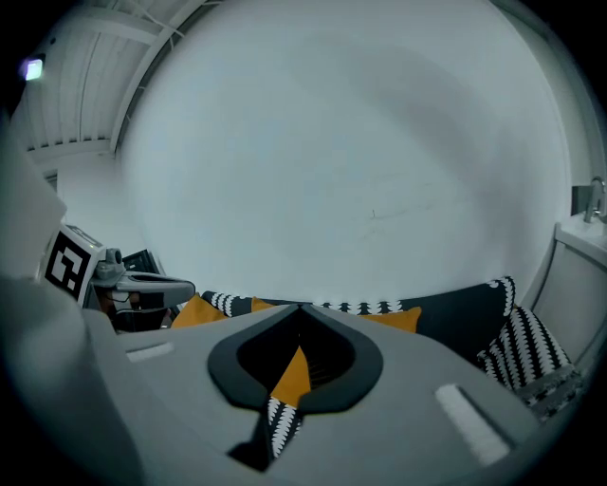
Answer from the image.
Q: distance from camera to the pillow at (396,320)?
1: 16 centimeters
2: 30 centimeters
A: 2
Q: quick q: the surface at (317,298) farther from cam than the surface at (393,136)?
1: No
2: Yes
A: 2
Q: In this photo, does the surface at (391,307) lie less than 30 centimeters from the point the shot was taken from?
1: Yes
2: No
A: 2
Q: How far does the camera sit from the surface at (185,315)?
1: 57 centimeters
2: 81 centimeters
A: 1
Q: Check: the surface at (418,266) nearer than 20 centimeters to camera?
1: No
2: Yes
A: 1
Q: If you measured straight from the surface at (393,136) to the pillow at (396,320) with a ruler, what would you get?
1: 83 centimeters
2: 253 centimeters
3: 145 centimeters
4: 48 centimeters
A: 4
